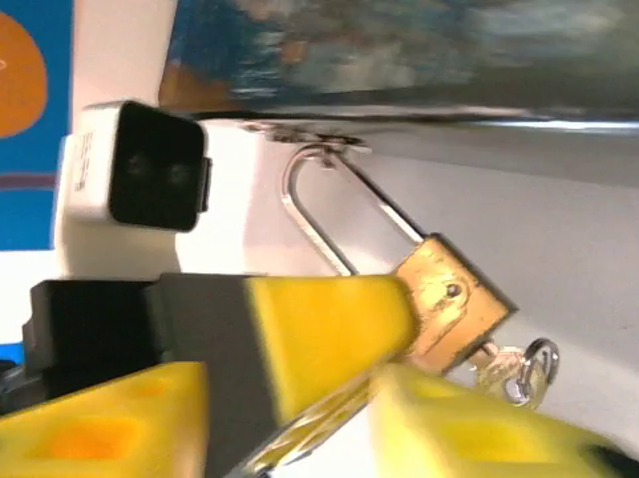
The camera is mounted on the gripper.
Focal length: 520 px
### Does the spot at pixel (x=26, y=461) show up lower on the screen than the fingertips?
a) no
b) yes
b

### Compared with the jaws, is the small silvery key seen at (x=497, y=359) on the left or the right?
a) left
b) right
b

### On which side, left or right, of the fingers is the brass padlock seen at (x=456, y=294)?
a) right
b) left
a

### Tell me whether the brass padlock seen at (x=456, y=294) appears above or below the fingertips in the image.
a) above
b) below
a

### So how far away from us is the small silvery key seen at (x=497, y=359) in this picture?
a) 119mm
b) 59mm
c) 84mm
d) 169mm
a

